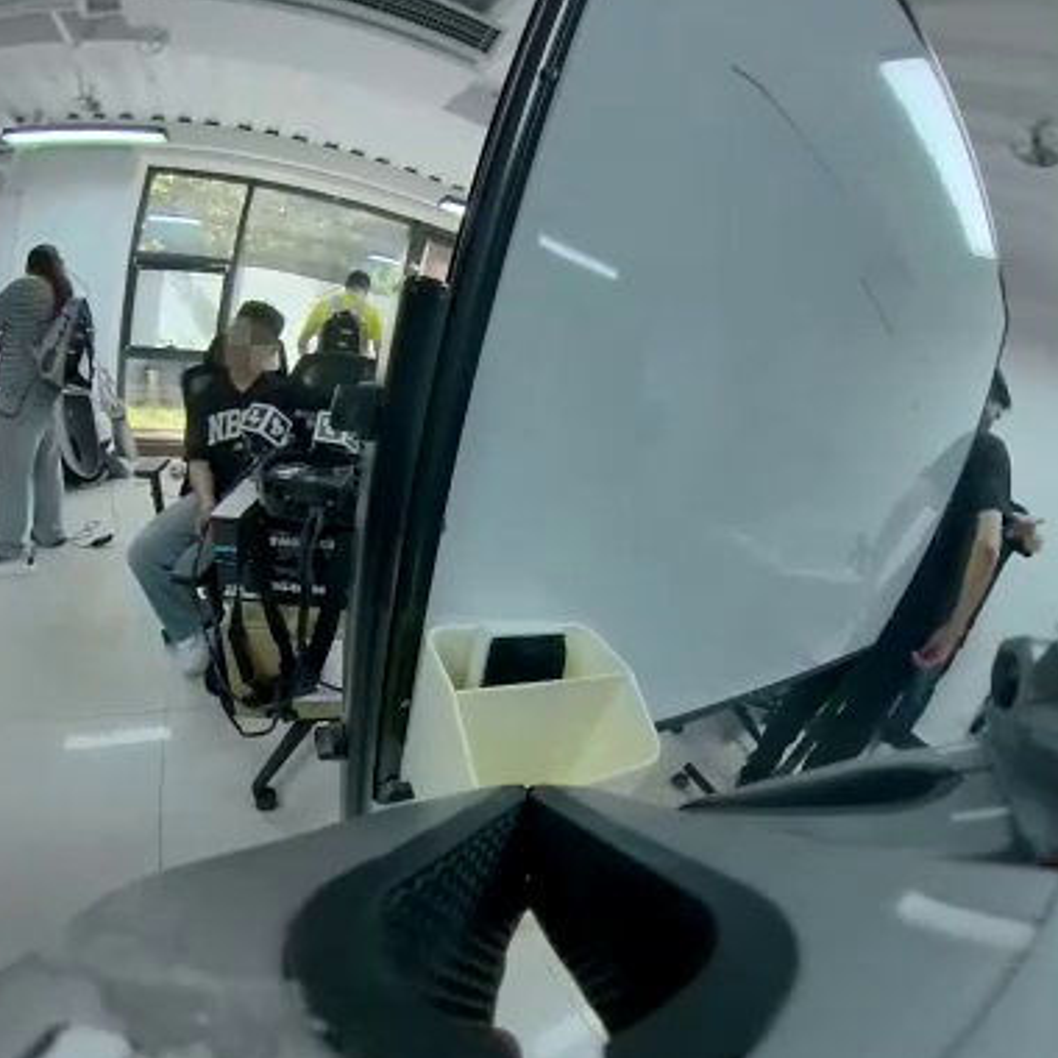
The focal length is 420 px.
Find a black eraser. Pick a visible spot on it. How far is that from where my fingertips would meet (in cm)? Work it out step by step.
Where the fingertips would meet: at (534, 756), depth ≈ 11.0 cm
Black eraser: at (522, 661), depth ≈ 24.7 cm
Forward = object depth − fingertip depth = 24.7 − 11.0 = 13.7 cm
Right of the fingertips ≈ 0.2 cm
Down from the fingertips ≈ 0.5 cm
Straight-line distance = √(forward² + right² + down²) = √(13.7² + 0.2² + 0.5²) = 13.7 cm
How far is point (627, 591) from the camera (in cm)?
30.5
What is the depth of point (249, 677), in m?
0.679
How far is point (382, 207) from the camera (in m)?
2.923
